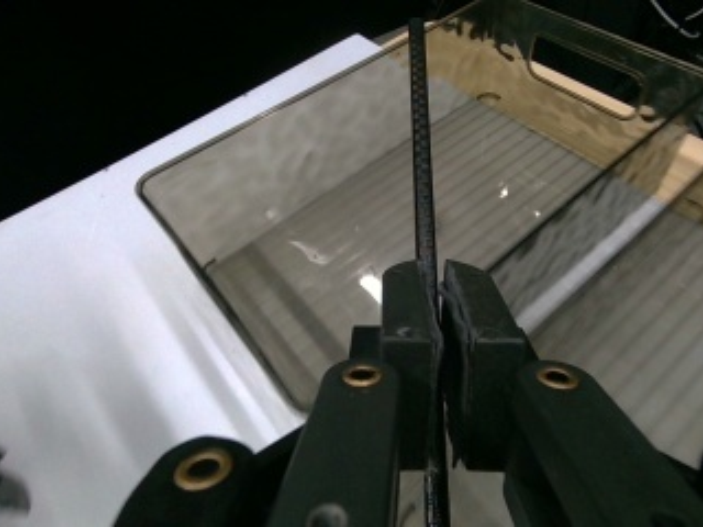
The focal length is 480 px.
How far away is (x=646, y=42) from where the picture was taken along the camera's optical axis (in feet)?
3.723

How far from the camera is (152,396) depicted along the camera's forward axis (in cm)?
25.7

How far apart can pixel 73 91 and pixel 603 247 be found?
69.6cm

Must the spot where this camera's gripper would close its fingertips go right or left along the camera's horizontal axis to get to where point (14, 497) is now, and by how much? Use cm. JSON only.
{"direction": "left", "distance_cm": 13.6}

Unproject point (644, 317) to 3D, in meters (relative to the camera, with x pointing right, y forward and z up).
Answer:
(0.152, 0.237, -0.028)

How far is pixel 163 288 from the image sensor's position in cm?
29.9

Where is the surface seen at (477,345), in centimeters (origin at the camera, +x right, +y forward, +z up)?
(1.9, 7.1, -1.2)

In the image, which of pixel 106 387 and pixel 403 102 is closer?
pixel 106 387

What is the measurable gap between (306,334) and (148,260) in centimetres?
12.4

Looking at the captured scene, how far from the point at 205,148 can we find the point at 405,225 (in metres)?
0.124

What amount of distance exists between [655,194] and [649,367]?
4.77 inches

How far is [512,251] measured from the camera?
0.605 ft

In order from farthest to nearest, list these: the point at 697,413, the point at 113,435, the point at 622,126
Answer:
the point at 622,126 > the point at 113,435 > the point at 697,413

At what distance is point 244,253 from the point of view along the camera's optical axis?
0.306 m

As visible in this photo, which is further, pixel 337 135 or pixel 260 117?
pixel 337 135

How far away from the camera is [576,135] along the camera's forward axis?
0.317m

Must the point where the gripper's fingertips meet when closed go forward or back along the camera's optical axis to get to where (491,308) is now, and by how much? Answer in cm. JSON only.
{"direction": "back", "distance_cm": 3.1}

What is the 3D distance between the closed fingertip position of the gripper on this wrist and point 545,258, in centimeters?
13.7

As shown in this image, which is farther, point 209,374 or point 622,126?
point 622,126

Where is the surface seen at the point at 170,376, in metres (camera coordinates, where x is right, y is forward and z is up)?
(-0.097, 0.263, -0.061)

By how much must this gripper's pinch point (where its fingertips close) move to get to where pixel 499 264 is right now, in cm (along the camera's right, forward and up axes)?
(4.1, 7.0, 0.6)

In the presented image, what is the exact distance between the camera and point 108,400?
260 mm

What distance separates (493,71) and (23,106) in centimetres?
60.4

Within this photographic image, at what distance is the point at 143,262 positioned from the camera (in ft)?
1.032

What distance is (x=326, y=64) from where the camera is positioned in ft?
1.380

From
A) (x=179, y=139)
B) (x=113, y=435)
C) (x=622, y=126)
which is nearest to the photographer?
(x=113, y=435)

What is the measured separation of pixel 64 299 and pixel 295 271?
14.5 centimetres
